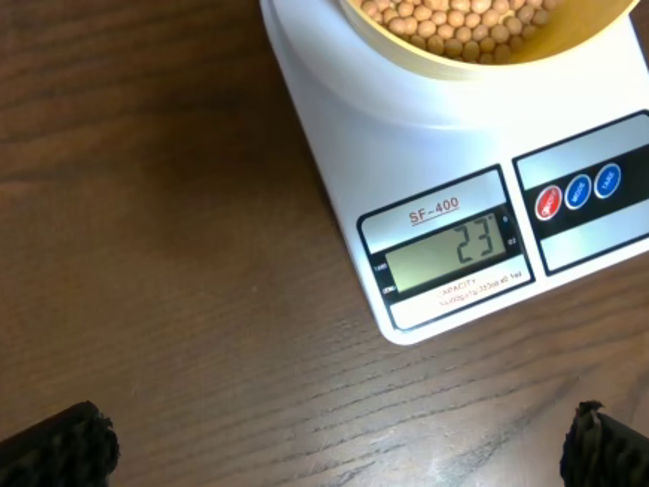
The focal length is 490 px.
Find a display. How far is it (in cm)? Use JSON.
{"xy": [465, 244], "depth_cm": 21.2}
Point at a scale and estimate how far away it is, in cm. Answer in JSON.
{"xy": [500, 179], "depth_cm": 21.0}
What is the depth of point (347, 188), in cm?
20.5
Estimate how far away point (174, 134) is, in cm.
22.3
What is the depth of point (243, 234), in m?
0.226
